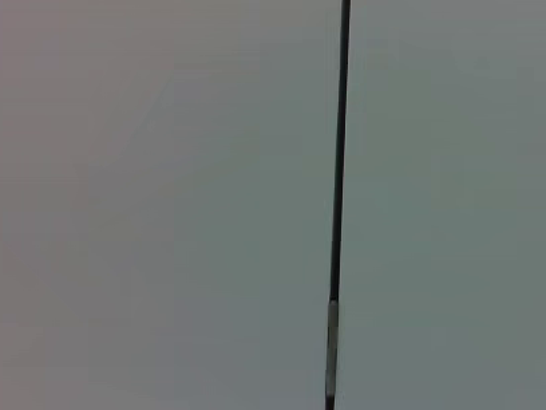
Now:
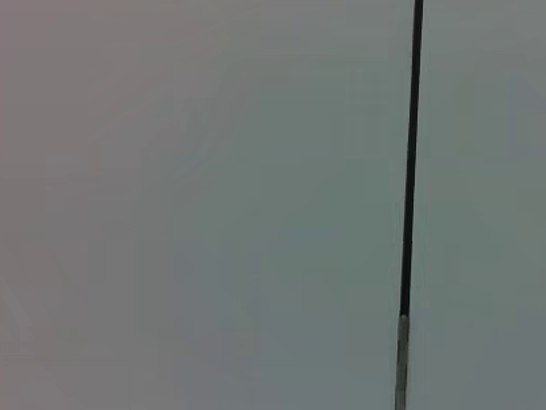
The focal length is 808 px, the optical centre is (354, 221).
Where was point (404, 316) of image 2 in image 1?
[334, 302]
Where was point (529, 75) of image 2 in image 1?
[451, 70]
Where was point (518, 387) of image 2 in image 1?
[442, 369]
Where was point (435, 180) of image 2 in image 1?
[363, 170]
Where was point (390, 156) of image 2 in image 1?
[319, 146]
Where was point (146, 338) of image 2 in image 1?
[78, 326]
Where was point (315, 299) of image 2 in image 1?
[246, 286]
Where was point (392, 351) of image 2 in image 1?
[322, 336]
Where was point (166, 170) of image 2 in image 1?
[98, 161]
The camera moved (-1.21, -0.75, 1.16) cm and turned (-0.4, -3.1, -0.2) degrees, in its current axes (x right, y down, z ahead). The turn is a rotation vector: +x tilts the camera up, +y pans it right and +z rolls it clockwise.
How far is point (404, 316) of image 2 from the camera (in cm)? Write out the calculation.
In image 1: (334, 302)
Lens distortion: small
Without the rotation = (334, 302) rotated by (0.4, 3.1, 0.2) degrees = (377, 296)
Disparity in x = 377 − 404 = -27 px
Pixels from centre = 377 − 354 = 23 px
Depth = (focal length × move right − pixels from centre × move ahead) / disparity = (808 × (-1.21) − 23 × 1.16) / (-27) = (-977.68 − 26.68) / (-27) = -1004.36 / (-27) = 37.2 cm
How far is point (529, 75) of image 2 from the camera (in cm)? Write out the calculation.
In image 1: (451, 70)
Lens distortion: small
Without the rotation = (451, 70) rotated by (0.4, 3.1, 0.2) degrees = (496, 63)
Disparity in x = 496 − 529 = -33 px
Pixels from centre = 496 − 354 = 142 px
Depth = (focal length × move right − pixels from centre × move ahead) / disparity = (808 × (-1.21) − 142 × 1.16) / (-33) = (-977.68 − 164.72) / (-33) = -1142.4 / (-33) = 34.6 cm
